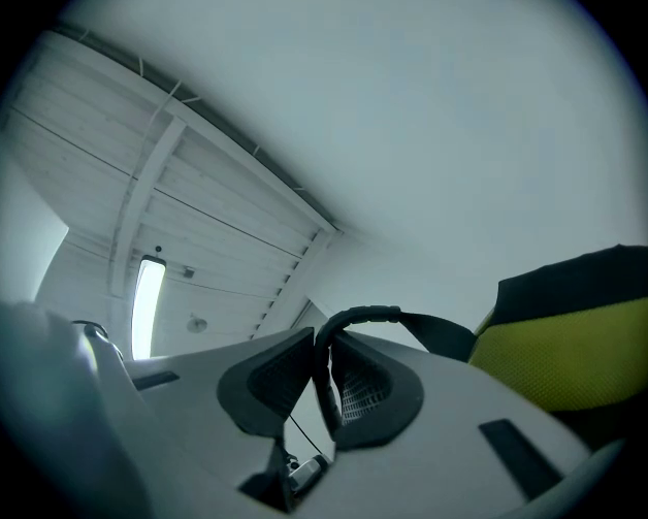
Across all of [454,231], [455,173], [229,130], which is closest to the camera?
[455,173]

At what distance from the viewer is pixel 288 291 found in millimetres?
2108

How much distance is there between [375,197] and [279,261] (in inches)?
56.16

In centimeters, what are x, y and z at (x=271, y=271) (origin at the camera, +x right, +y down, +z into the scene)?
(-65.9, 15.7, 191.9)

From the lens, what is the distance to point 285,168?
1214 mm

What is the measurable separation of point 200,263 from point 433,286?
218.1 centimetres

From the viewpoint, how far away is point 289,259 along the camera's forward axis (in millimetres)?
2018

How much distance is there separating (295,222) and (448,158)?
63.85 inches

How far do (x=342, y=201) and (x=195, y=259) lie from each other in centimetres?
141.9

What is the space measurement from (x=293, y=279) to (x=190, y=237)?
4.374ft

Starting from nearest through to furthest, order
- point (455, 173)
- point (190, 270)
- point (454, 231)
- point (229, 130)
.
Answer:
point (455, 173) → point (454, 231) → point (229, 130) → point (190, 270)

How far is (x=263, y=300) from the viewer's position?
205.3 centimetres

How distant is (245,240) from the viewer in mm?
1485

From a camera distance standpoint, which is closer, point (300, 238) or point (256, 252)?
point (256, 252)

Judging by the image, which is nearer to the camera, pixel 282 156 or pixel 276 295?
pixel 282 156

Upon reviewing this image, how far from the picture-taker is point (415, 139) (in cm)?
35.7

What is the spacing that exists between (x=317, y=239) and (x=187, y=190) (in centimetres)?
154.4

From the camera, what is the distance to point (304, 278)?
6.730 feet

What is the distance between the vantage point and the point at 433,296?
3.992ft

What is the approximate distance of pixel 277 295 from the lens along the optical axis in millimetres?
2180

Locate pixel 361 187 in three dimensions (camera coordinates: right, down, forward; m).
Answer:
(0.216, -0.417, 0.838)

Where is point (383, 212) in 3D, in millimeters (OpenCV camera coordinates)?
(386, -309, 955)

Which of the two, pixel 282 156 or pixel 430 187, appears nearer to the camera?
pixel 430 187
